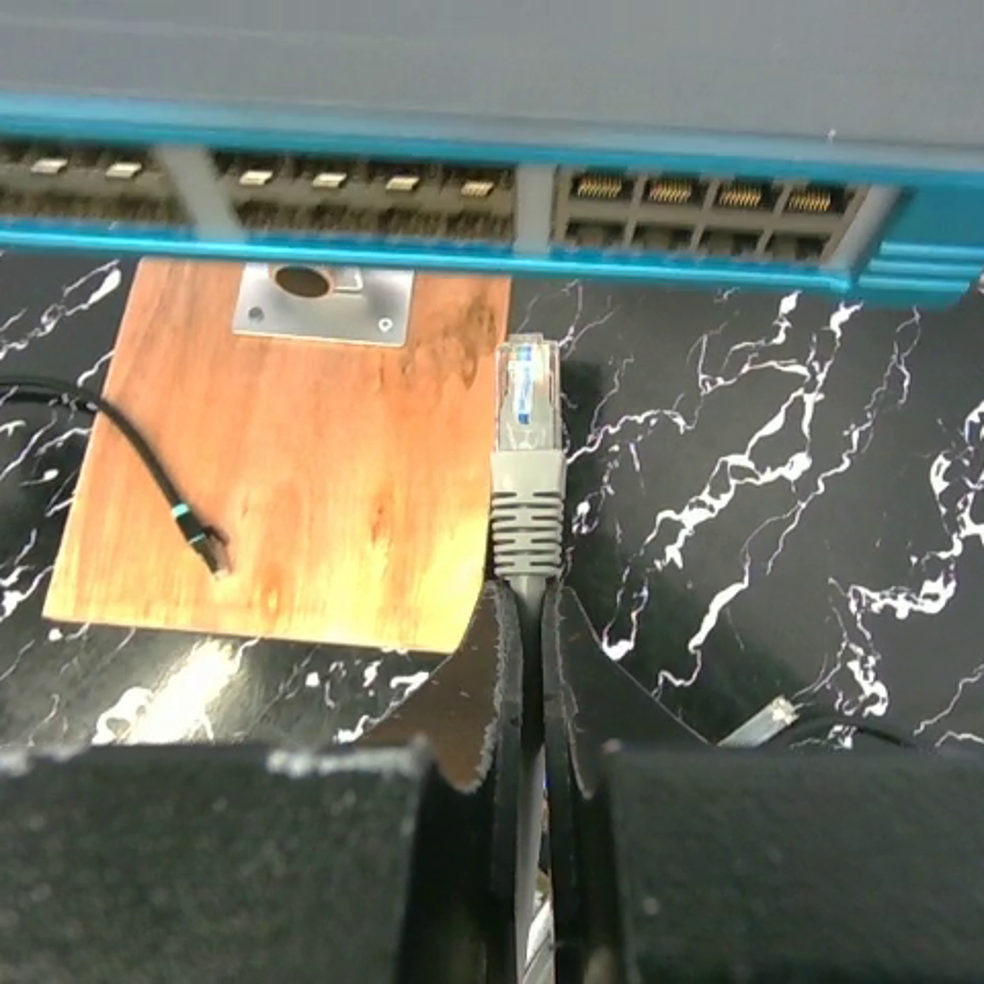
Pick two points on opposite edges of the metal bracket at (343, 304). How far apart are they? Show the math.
True size ≈ 9.9 cm
Edges: (238, 296), (408, 309)
Size in the image = √((408 - 238)² + (309 - 296)²) = 170 px
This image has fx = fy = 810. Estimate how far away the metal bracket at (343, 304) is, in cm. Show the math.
Depth = focal length × true size / size in the image = 810 × 9.9 / 170 = 47.2 cm
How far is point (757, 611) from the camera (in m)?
0.446
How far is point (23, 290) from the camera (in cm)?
47.7
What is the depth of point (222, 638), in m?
0.420
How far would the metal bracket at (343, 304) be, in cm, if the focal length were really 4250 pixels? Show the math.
Depth = focal length × true size / size in the image = 4250 × 9.9 / 170 = 247.5 cm
